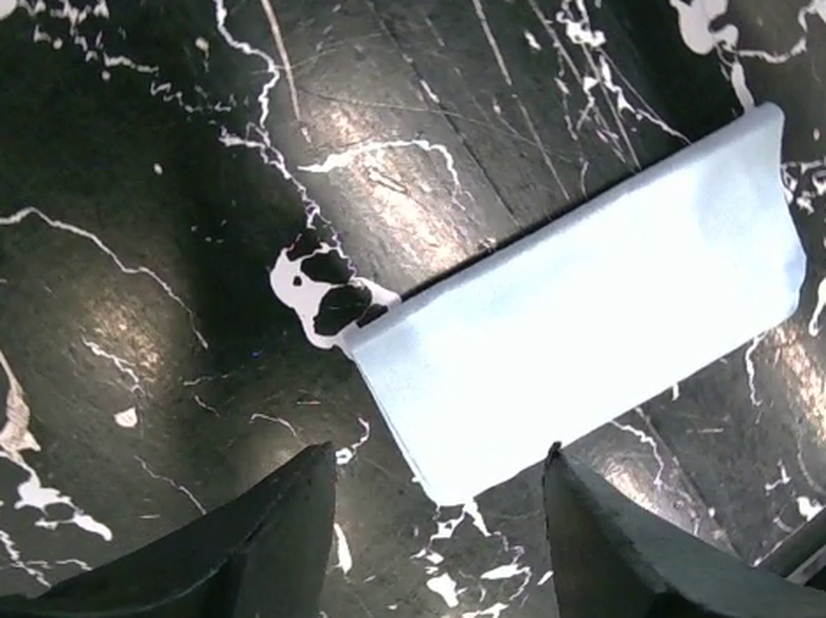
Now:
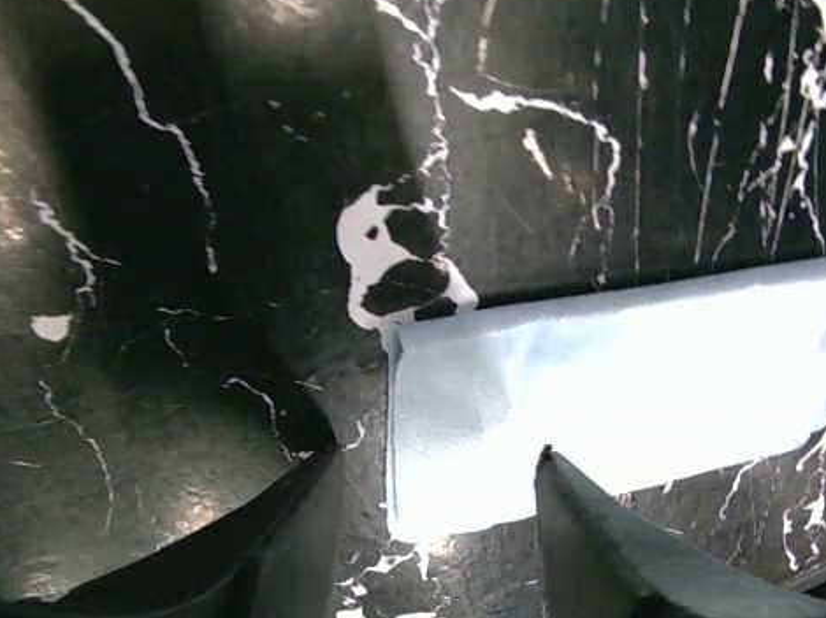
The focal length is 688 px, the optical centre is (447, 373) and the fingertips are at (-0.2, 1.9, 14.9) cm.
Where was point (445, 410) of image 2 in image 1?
[418, 389]
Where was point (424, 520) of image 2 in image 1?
[455, 482]
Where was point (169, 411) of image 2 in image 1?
[223, 452]
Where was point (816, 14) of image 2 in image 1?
out of view
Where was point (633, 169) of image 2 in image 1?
[467, 157]
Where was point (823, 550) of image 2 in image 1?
out of view
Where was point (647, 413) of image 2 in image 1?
[602, 333]
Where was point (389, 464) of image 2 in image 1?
[400, 444]
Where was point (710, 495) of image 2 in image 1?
[730, 386]
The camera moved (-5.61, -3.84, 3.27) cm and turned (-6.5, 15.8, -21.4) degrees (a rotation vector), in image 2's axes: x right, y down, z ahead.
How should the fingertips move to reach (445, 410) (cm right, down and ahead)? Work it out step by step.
In image 1: (418, 389)
Lens distortion: small
Without the rotation = (418, 389) rotated by (6.5, -15.8, 21.4) degrees = (235, 262)
Shift in x = 235 - 445 = -210 px
Pixels from centre = 235 - 447 = -212 px
Depth = (focal length · move right - pixels from centre · move ahead) / shift = (688 · (-5.61) - (-212) · 3.27) / (-210) = (-3859.68 - (-693.24)) / (-210) = -3166.44 / (-210) = 15.1 cm
Right of the camera = (x - centre x) · depth / focal length = (445 - 447) · 15.1 / 688 = 0.0 cm
Down from the camera = (y - centre y) · depth / focal length = (410 - 373) · 15.1 / 688 = 0.8 cm
From the fingertips = (right, down, depth) - fingertips = (0.0, 0.8, 15.1) - (-0.2, 1.9, 14.9) = (0.2, -1.1, 0.2) cm
Between the fingers? maybe
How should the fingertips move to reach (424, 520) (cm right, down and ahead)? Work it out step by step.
In image 1: (455, 482)
Lens distortion: small
Without the rotation = (455, 482) rotated by (6.5, -15.8, 21.4) degrees = (239, 367)
Shift in x = 239 - 424 = -185 px
Pixels from centre = 239 - 447 = -208 px
Depth = (focal length · move right - pixels from centre · move ahead) / shift = (688 · (-5.61) - (-208) · 3.27) / (-185) = (-3859.68 - (-680.16)) / (-185) = -3179.52 / (-185) = 17.2 cm
Right of the camera = (x - centre x) · depth / focal length = (424 - 447) · 17.2 / 688 = -0.6 cm
Down from the camera = (y - centre y) · depth / focal length = (520 - 373) · 17.2 / 688 = 3.7 cm
From the fingertips = (right, down, depth) - fingertips = (-0.6, 3.7, 17.2) - (-0.2, 1.9, 14.9) = (-0.4, 1.8, 2.3) cm
Between the fingers? no
